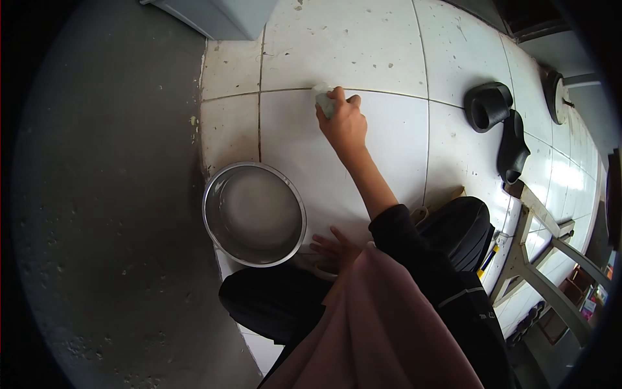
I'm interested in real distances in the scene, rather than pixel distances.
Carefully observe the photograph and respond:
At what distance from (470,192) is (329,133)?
432 millimetres

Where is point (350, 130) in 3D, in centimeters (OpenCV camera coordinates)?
(5.5, -11.3, 31.0)

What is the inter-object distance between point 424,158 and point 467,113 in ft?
0.618

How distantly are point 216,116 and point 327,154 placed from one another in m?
0.283

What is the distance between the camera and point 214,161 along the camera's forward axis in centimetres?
44.0

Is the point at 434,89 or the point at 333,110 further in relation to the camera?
the point at 434,89

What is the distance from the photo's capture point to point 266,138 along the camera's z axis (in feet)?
1.401

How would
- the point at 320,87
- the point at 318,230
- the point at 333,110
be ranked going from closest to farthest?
1. the point at 333,110
2. the point at 320,87
3. the point at 318,230

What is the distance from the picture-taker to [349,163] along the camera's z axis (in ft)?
1.046

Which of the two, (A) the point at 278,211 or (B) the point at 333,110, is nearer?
(B) the point at 333,110

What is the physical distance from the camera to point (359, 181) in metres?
0.316

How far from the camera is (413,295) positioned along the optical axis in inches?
6.58

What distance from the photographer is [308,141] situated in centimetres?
43.3

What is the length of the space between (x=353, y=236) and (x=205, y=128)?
0.451 metres

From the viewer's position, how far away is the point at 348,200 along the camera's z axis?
0.459 m

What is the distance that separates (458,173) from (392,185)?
0.203 metres

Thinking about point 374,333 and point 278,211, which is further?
point 278,211

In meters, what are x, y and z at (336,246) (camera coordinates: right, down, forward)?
(0.048, 0.115, 0.479)

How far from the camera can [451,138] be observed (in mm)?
406

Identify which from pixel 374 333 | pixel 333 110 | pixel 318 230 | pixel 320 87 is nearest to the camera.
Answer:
pixel 374 333

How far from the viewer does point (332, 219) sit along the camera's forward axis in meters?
0.473

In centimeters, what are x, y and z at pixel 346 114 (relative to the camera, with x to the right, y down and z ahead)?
(4.9, -14.0, 30.5)

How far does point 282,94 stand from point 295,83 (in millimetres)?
38
